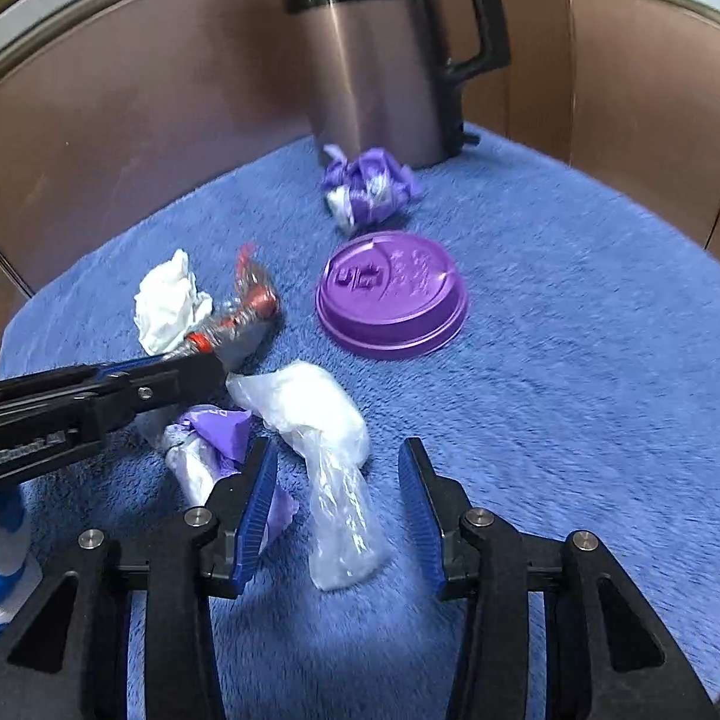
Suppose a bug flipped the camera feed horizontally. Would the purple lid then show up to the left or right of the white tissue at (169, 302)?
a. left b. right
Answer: a.
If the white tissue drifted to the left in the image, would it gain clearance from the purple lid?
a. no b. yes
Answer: b.
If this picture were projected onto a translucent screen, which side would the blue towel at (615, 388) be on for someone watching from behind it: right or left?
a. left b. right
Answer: a.
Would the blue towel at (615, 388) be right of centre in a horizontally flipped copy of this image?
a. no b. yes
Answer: a.
